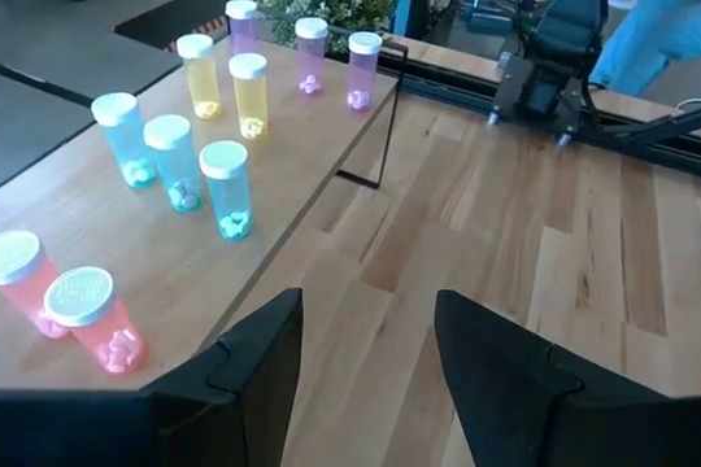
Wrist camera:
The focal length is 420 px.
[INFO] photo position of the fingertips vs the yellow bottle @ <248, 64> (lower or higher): Lower
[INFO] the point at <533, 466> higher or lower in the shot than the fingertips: Lower
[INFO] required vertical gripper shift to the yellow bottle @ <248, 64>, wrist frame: Up: 6.9 centimeters
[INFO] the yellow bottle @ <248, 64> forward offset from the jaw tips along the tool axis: 22.6 centimeters
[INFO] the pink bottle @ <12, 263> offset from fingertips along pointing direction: 6.6 centimeters
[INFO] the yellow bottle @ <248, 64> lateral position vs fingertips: Left: 7.5 centimeters
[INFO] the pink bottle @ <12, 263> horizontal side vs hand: Left
